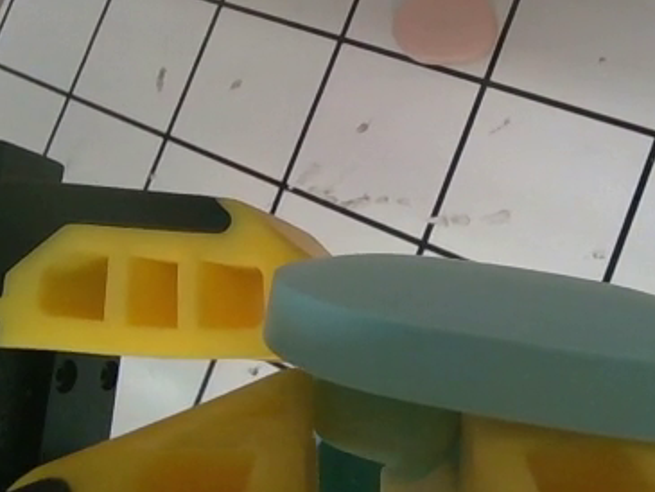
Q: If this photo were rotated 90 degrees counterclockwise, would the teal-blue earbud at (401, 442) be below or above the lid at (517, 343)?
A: below
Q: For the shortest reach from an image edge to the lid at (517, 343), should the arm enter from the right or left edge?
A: right
